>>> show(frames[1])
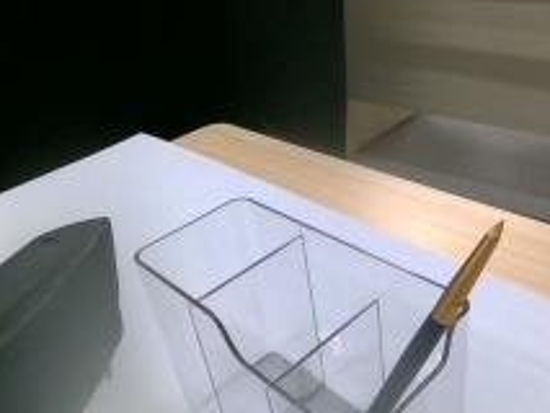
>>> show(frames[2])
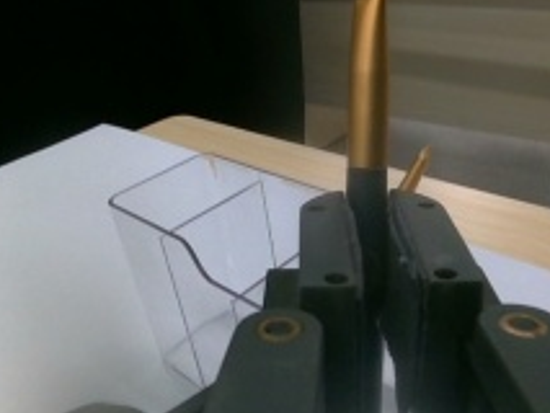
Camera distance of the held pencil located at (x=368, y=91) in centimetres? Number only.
8.8

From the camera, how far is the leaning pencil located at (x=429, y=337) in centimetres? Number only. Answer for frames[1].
18.6

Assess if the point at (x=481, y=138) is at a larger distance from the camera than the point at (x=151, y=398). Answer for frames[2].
Yes

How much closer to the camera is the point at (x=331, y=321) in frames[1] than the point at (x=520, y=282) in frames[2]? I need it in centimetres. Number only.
7.1

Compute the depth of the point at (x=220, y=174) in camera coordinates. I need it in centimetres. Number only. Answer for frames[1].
52.8

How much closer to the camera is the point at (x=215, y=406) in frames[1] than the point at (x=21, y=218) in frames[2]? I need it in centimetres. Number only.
24.1

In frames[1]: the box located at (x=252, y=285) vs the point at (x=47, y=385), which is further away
box located at (x=252, y=285)

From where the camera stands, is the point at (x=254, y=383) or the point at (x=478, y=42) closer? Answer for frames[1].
point at (x=254, y=383)

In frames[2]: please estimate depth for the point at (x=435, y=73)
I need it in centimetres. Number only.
152.7

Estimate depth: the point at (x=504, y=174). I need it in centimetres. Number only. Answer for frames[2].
161.2

